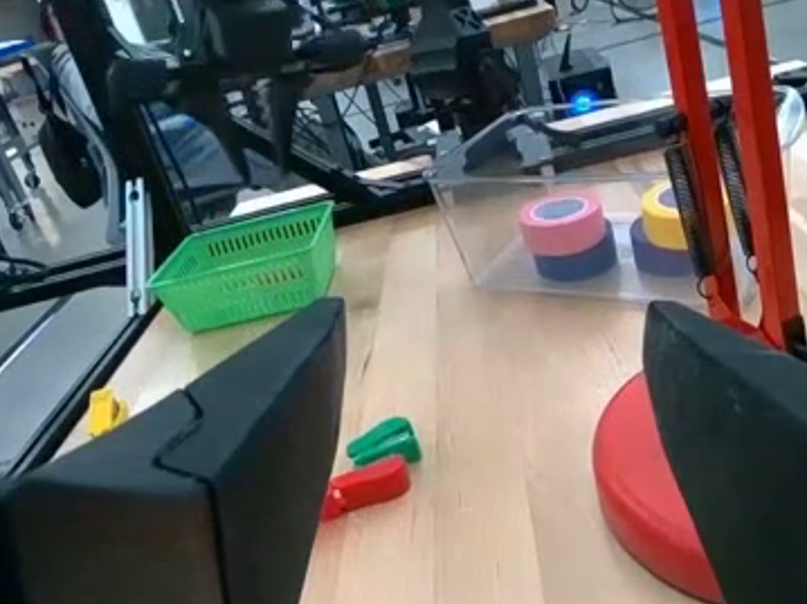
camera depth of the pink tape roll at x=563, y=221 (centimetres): 48
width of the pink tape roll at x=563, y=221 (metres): 0.06
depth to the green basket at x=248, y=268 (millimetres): 597
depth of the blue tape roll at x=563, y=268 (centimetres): 51
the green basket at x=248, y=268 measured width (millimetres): 155
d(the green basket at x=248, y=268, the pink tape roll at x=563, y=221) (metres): 0.27
